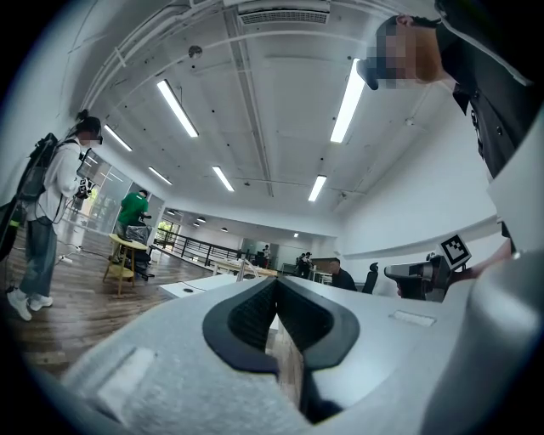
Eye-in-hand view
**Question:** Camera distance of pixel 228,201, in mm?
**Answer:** Approximately 5301mm

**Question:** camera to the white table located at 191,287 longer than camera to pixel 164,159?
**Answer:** No

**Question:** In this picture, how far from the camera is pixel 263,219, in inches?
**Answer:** Approximately 193.5in

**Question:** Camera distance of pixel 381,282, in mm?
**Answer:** Approximately 2018mm

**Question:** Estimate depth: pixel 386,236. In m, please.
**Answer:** Approximately 2.151m

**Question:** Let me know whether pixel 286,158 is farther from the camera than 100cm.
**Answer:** Yes

